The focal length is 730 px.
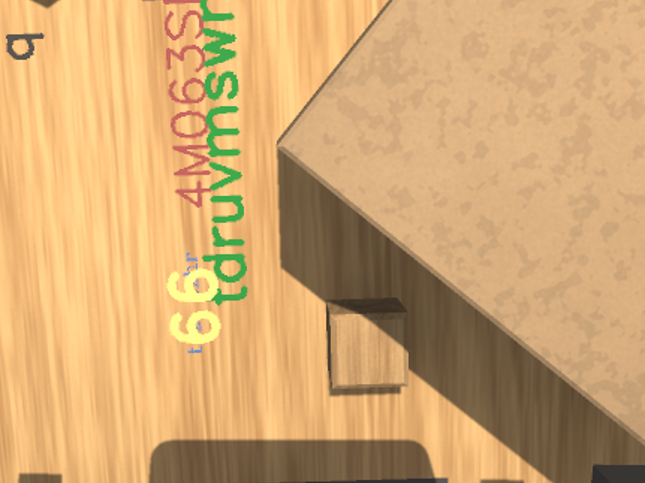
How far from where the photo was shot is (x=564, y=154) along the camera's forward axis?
122 millimetres

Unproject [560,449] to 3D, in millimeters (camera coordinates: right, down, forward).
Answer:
(71, 62, 223)

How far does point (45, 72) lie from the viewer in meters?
0.20

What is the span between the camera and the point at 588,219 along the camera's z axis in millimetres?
124

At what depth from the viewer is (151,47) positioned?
0.20 meters

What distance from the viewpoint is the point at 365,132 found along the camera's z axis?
12.0 cm

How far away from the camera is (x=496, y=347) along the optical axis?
0.714ft

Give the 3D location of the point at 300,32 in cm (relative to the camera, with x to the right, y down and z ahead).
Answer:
(-0.6, -5.7, 20.1)

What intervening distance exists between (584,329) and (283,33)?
0.12 m

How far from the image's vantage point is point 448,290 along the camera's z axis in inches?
8.43

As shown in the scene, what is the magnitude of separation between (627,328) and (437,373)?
0.10m

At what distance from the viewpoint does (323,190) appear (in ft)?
0.68

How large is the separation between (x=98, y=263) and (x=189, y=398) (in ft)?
0.16
